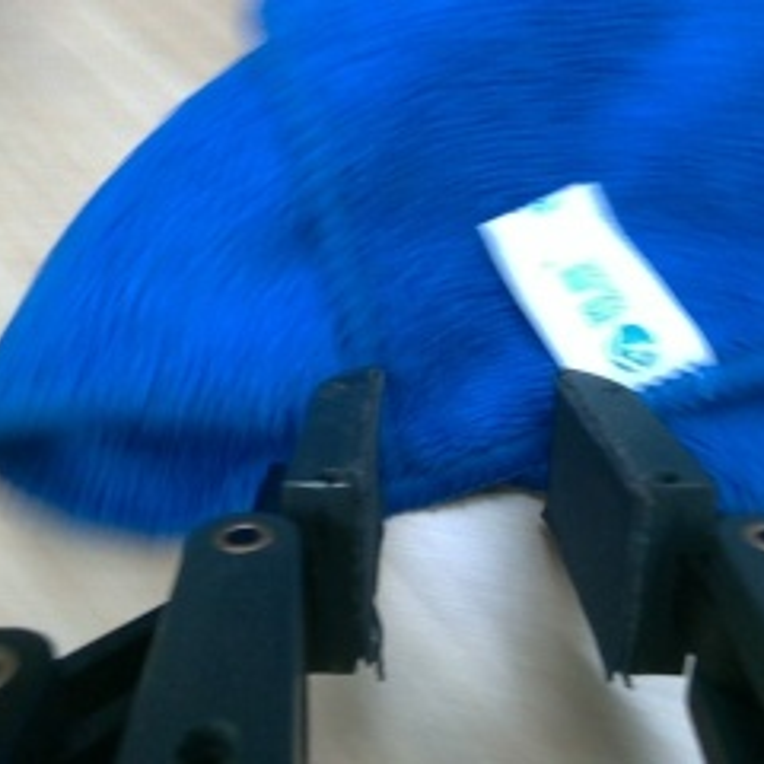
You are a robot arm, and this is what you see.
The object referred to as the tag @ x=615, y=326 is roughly 3.1 cm long.
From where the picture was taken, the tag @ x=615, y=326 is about 9.6 cm away.
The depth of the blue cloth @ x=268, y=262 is 9.8 cm.
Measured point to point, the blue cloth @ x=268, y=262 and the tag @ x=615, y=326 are 5.0 cm apart.
